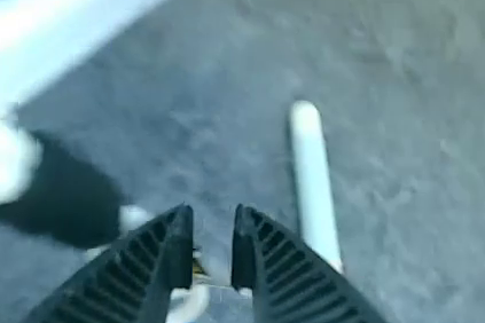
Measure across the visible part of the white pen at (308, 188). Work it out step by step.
True size ≈ 1.4 cm
Endpoints: (295, 190), (330, 185)
Size in the image = √((330 − 295)² + (190 − 185)²) = 35 px
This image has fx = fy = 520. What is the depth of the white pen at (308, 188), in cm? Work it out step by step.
Distance from the camera = focal length × true size / size in the image = 520 × 1.4 / 35 = 20.8 cm
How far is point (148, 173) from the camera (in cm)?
21.1
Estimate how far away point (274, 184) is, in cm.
20.8
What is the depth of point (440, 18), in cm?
23.4
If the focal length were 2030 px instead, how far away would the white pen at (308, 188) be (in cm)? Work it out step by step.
Distance from the camera = focal length × true size / size in the image = 2030 × 1.4 / 35 = 81.2 cm
